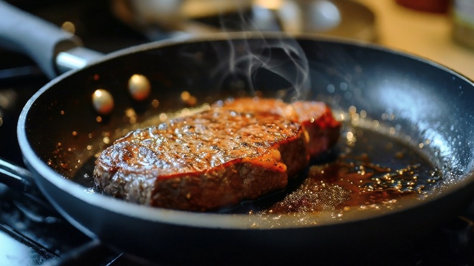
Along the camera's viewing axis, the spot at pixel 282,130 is 47.9 cm out.
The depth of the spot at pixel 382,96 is 57.6 cm.
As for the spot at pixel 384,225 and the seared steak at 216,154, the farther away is the seared steak at 216,154.
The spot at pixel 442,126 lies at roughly 52.7 cm from the camera.
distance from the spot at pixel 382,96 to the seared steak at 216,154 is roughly 19.0 cm
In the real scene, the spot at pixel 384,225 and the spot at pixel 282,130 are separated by 12.6 cm, point to point.
